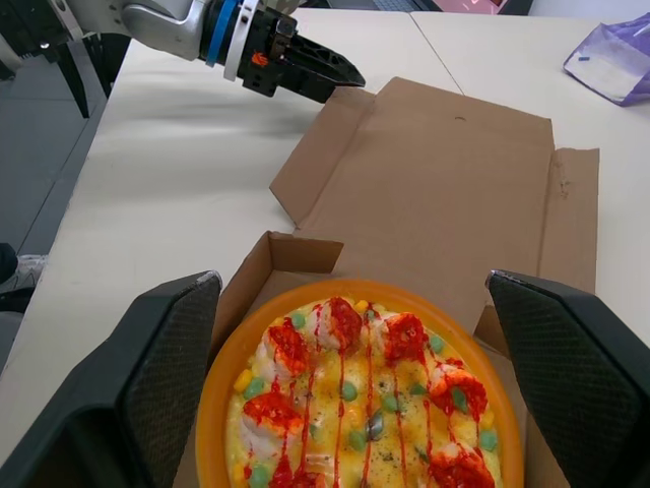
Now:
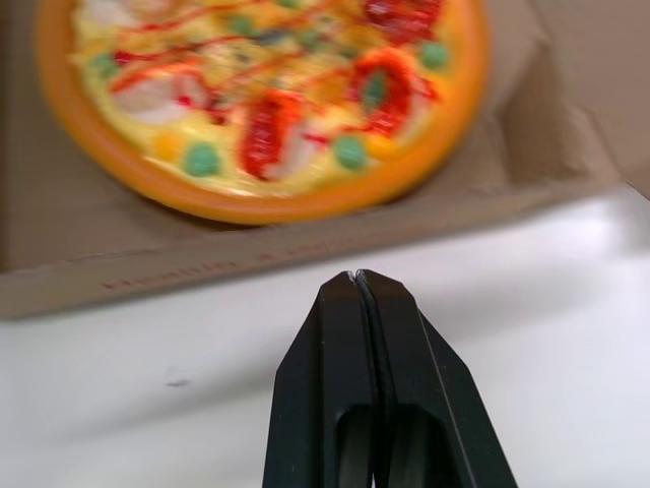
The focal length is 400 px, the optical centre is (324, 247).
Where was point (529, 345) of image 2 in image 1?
out of view
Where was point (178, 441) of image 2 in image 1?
out of view
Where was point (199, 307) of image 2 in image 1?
out of view
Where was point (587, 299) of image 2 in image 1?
out of view
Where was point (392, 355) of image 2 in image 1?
on the gripper
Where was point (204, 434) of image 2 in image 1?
out of view
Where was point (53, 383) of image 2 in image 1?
out of view
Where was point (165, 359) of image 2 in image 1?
out of view
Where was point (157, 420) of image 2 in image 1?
out of view
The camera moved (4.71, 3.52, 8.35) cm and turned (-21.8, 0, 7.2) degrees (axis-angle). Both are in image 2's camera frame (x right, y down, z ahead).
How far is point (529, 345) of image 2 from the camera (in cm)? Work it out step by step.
Match in image 1: out of view, so can't triangulate
Depth by eye ≈ 14.3 cm
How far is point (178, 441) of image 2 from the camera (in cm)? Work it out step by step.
Match in image 1: out of view, so can't triangulate
Depth by eye ≈ 12.9 cm
